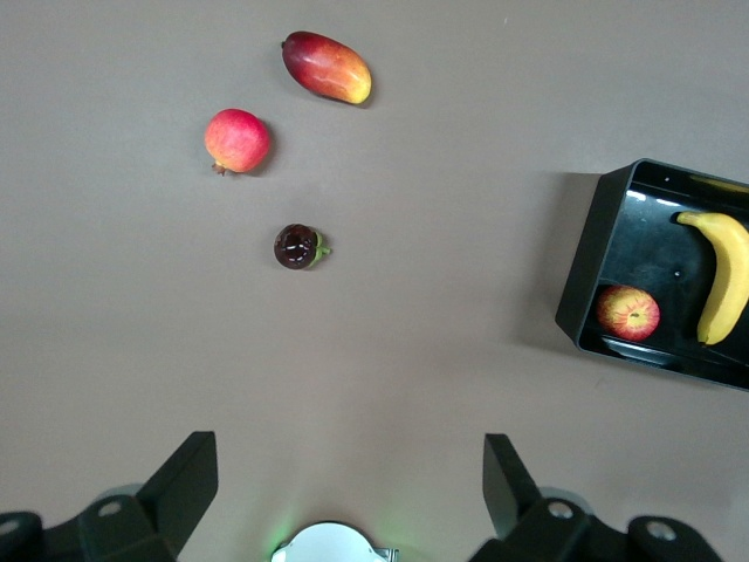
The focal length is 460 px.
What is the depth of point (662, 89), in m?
0.60
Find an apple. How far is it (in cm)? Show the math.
Pixel: (629, 312)
Edges: (598, 301), (658, 325)
Span in the image = sqrt((658 - 598)^2 + (325 - 301)^2) = 65 px
Physical span: about 8.1 cm
Depth = focal length * physical span / span in the image = 460 * 8.1 / 65 = 57.3 cm
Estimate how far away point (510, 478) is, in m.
0.12
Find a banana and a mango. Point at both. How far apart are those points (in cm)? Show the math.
Banana: at (725, 275), depth: about 60.2 cm
Mango: at (325, 66), depth: about 55.7 cm
Gap across the image: about 58.9 cm
Depth gap = 60.2 - 55.7 = 4.5 cm
Total distance = sqrt(gap across the image^2 + depth gap^2) = sqrt(58.9^2 + 4.5^2) = 59.1 cm
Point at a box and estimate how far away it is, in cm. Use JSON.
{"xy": [591, 269], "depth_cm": 56.8}
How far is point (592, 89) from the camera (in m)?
0.61
